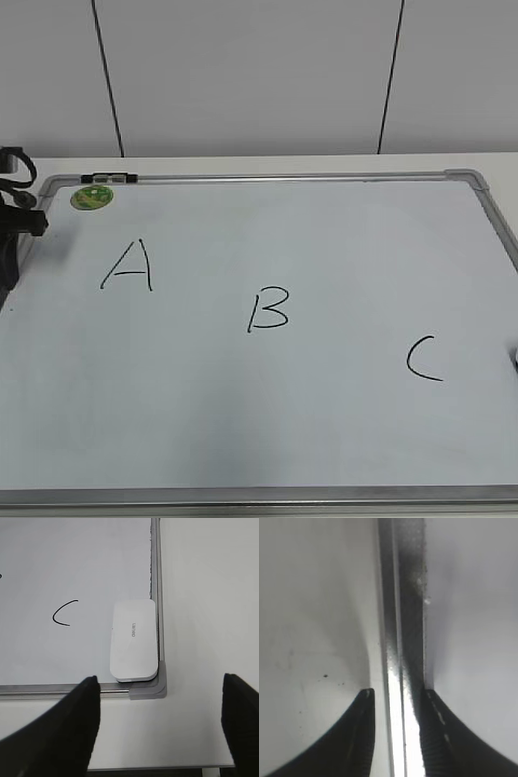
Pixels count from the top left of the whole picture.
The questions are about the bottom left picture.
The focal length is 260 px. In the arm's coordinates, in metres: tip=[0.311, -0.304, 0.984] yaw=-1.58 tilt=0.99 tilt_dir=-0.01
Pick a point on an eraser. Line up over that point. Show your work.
Eraser: at (133, 638)
Going straight down, the gripper lands at: (155, 763)
Gap right in the image ≈ -0.030 m
Gap up in the image ≈ 0.158 m
Image right, in the arm's axes = (cos(yaw), sin(yaw)) = (cos(-1.58), sin(-1.58)) = (-0.009, -1.000)
Image up, in the arm's axes = (-sin(yaw), cos(yaw)) = (1.000, -0.009)
Move = gap right * image right + gap up * image up = -0.030 * (-0.009, -1.000) + 0.158 * (1.000, -0.009) = (0.158, 0.029) m
Target = tip + move = (0.311, -0.304) + (0.158, 0.029) = (0.469, -0.275) m
Distance to move = sqrt(0.158^2 + 0.029^2) = 0.161 m
Lined up before the move (within 0.02 m)? 0.161 >= 0.02, so no
